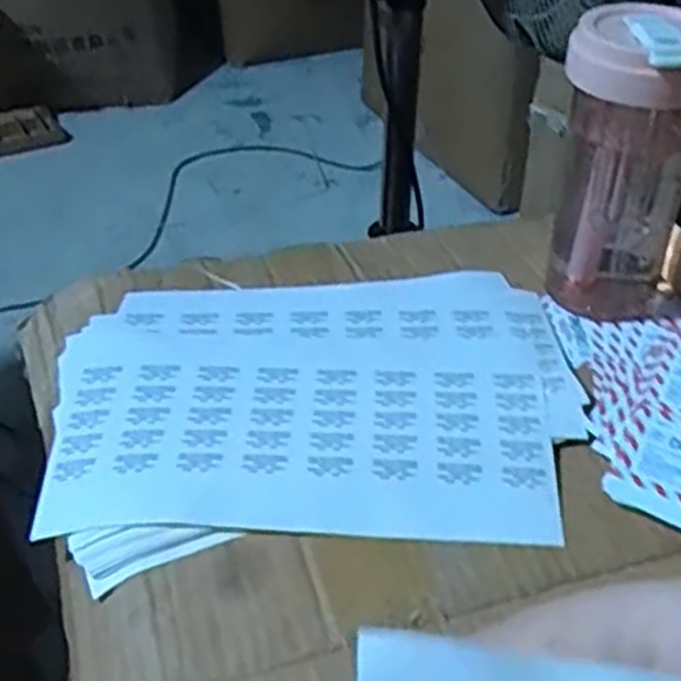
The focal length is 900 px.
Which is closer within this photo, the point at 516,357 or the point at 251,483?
the point at 251,483

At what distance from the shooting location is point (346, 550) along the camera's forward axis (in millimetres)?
429

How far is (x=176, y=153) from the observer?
233.7 cm

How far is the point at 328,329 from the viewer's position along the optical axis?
1.769ft

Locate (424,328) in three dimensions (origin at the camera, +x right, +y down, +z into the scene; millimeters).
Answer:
(51, -7, 543)

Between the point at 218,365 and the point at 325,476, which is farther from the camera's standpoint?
the point at 218,365

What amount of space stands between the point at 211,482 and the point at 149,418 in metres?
0.06

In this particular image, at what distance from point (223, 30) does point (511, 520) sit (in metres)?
2.56

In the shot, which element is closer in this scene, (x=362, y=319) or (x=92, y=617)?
(x=92, y=617)

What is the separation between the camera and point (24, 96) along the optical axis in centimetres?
248.8

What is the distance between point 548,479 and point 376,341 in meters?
0.14

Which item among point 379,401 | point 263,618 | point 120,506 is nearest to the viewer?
point 263,618

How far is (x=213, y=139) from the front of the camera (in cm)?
240.1

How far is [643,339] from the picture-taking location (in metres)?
0.54

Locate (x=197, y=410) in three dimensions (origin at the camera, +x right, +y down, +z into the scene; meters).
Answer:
(-0.077, 0.038, 0.487)

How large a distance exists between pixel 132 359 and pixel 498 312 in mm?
221

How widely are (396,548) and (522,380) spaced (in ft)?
0.42

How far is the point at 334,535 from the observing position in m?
0.44

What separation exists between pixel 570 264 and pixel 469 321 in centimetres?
9.6

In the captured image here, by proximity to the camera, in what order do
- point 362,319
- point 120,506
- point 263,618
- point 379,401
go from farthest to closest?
point 362,319 > point 379,401 > point 120,506 > point 263,618

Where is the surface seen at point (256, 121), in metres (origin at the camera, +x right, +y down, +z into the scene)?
(-0.233, -0.609, 2.508)

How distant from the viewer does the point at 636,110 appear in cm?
48.7

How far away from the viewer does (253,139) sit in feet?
8.04
